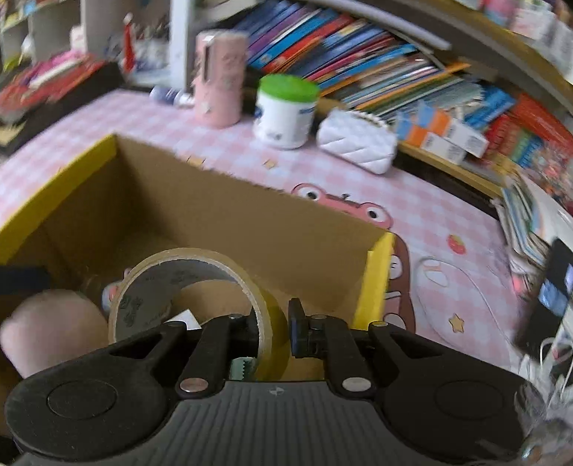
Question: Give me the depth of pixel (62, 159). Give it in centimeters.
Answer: 33.1

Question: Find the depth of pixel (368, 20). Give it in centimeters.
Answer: 37.6

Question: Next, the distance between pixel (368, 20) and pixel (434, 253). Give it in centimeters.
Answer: 41.6

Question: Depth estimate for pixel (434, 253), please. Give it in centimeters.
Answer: 34.1

